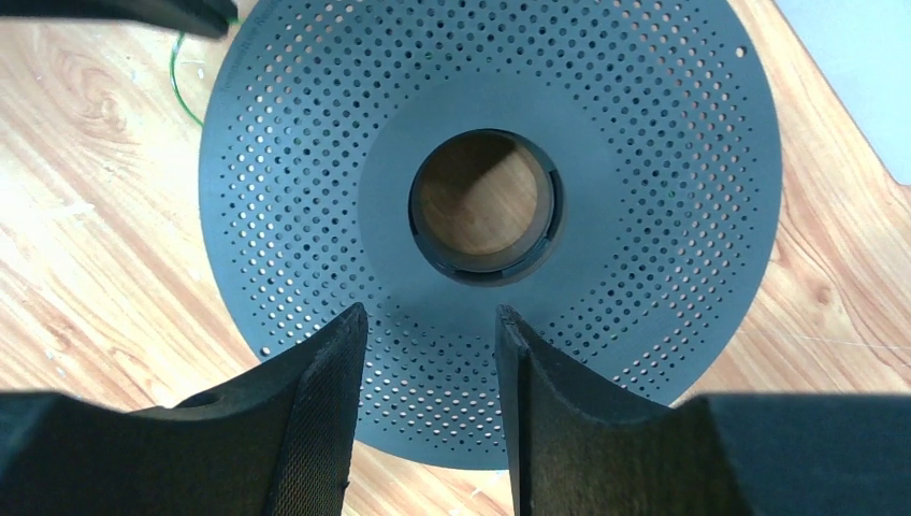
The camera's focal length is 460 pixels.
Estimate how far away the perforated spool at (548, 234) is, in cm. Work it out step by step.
Real span ≈ 19.8 cm
Edges: (204, 234), (772, 234)
Apparent span = 772 − 204 = 568 px
Distance from the camera = focal length × real span ÷ apparent span = 460 × 19.8 ÷ 568 = 16.0 cm
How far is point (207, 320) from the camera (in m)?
0.237
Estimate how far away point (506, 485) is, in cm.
25.4
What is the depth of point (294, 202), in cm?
15.9
